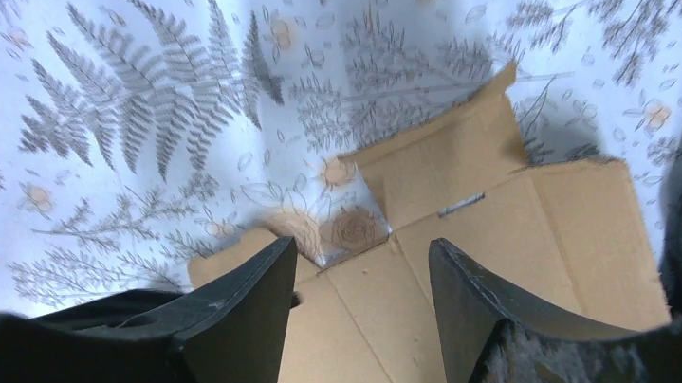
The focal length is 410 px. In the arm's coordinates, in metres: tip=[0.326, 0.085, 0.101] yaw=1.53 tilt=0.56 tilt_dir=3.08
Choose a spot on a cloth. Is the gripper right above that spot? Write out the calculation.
Cloth: at (172, 85)
Where the gripper would land: (362, 175)
Error right in the picture ≈ -0.104 m
Error up in the picture ≈ 0.054 m
Picture right, in the arm's axes = (cos(yaw), sin(yaw)) = (cos(1.53), sin(1.53)) = (0.041, 0.999)
Picture up, in the arm's axes = (-sin(yaw), cos(yaw)) = (-0.999, 0.041)
Move = error right × picture right + error up × picture up = -0.104 × (0.041, 0.999) + 0.054 × (-0.999, 0.041) = (-0.058, -0.102) m
Target = tip + move = (0.326, 0.085) + (-0.058, -0.102) = (0.268, -0.017) m
Length of the move = √((-0.058)² + (-0.102)²) = 0.117 m
Lined up (within 0.02 m)? 0.117 ≥ 0.02, so no
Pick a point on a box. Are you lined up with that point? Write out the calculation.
Box: at (543, 221)
Where the gripper would land: (362, 175)
Error right in the picture ≈ 0.113 m
Error up in the picture ≈ -0.030 m
Picture right, in the arm's axes = (cos(yaw), sin(yaw)) = (cos(1.53), sin(1.53)) = (0.041, 0.999)
Picture up, in the arm's axes = (-sin(yaw), cos(yaw)) = (-0.999, 0.041)
Move = error right × picture right + error up × picture up = 0.113 × (0.041, 0.999) + (-0.030) × (-0.999, 0.041) = (0.035, 0.112) m
Target = tip + move = (0.326, 0.085) + (0.035, 0.112) = (0.361, 0.197) m
Length of the move = √(0.035² + 0.112²) = 0.117 m
Lined up (within 0.02 m)? 0.117 ≥ 0.02, so no
